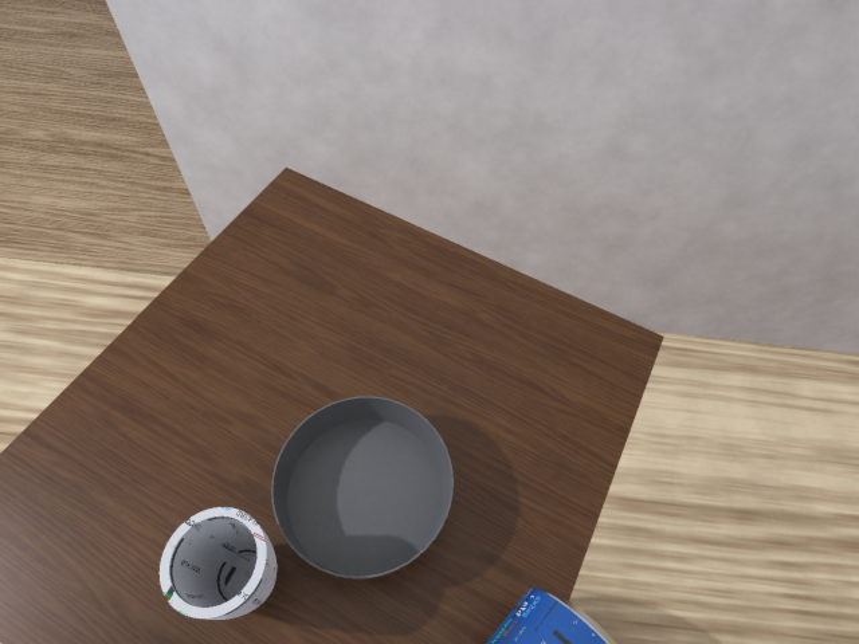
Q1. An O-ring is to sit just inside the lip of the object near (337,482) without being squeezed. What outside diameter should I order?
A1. 11.7 centimetres

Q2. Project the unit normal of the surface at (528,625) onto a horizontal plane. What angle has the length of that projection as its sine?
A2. 50 deg

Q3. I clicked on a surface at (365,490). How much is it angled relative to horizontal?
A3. 0 deg

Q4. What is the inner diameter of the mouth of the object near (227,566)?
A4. 4.6 centimetres

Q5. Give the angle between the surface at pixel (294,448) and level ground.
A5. 83 deg

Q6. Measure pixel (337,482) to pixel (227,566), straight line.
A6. 8.7 centimetres

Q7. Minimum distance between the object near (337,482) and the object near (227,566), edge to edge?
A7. 0.8 centimetres

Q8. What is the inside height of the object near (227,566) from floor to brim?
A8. 7.7 centimetres

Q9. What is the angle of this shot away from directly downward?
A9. 32 deg

